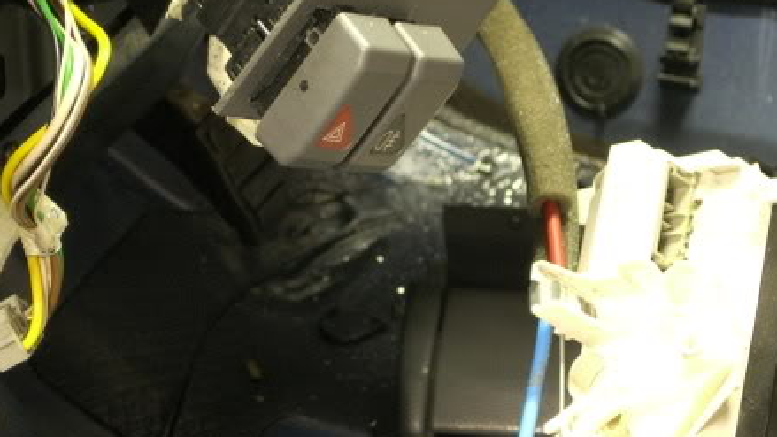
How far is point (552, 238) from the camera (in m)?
0.998
